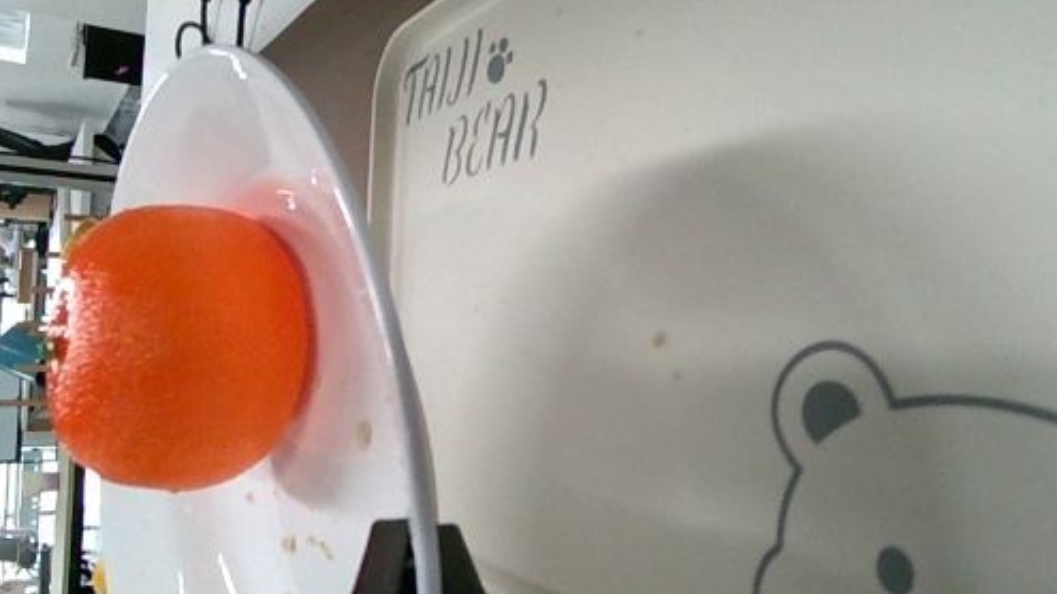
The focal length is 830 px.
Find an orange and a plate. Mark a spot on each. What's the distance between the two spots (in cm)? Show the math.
Orange: pixel (182, 323), depth ≈ 19.1 cm
Plate: pixel (214, 558), depth ≈ 26.2 cm
Difference in the image plane ≈ 8.1 cm
Depth difference = 26.2 - 19.1 = 7.1 cm
Distance = sqrt(difference in the image plane^2 + depth difference^2) = sqrt(8.1^2 + 7.1^2) = 10.8 cm
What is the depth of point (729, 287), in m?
0.23
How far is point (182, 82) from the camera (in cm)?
21.1
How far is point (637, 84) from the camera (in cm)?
26.7
